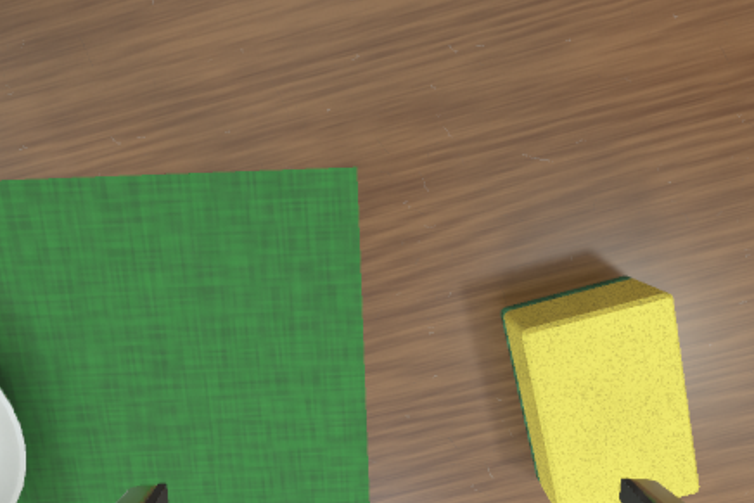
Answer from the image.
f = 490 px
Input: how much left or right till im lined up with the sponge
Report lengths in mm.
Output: right by 111
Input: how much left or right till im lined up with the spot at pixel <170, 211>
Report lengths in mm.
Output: left by 103
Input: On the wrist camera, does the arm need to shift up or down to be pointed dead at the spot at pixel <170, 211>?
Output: up
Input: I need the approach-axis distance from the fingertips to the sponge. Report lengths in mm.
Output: 118
